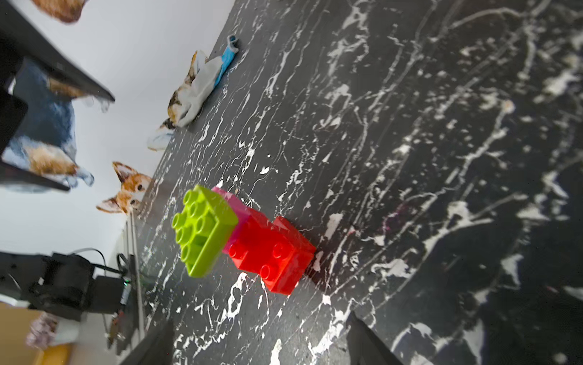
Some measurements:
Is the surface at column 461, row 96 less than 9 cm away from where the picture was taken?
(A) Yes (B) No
B
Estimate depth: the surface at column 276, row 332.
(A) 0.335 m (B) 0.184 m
B
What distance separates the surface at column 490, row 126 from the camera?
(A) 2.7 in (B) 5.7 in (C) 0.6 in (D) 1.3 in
B
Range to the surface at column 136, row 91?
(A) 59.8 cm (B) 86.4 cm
A
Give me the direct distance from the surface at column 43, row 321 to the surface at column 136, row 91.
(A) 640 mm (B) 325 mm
A
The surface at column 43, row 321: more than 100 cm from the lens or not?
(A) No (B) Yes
A
